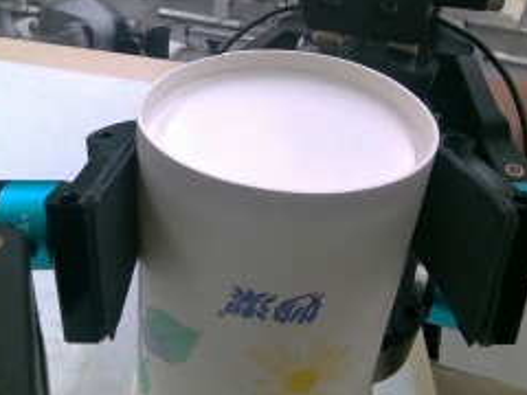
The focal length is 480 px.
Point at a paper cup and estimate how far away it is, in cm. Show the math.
Pixel: (286, 141)
Endpoints: (140, 232), (410, 234)
Size in the image = √((410 − 140)² + (234 − 232)²) = 270 px
Physical size ≈ 4.9 cm
Distance from the camera = focal length × physical size ÷ size in the image = 480 × 4.9 ÷ 270 = 8.7 cm
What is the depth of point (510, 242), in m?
0.072
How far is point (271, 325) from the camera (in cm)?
8.2
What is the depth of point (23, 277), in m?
0.062
